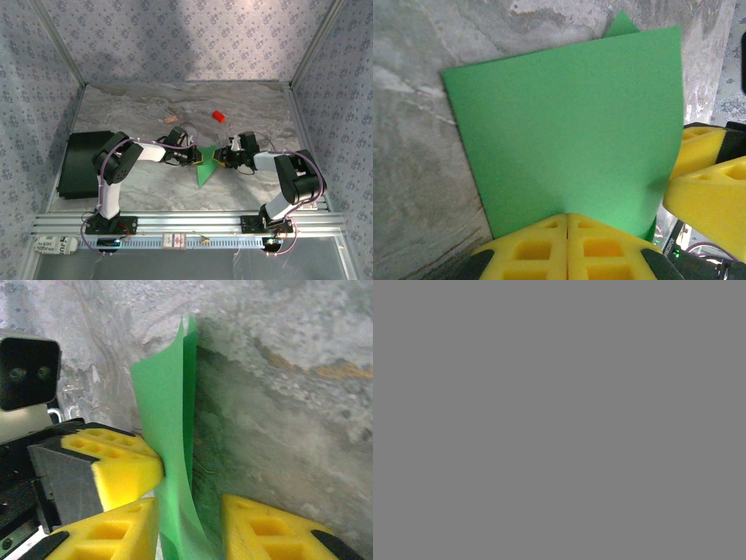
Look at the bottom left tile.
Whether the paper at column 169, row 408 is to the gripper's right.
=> no
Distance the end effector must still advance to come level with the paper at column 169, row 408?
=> 1.6 inches
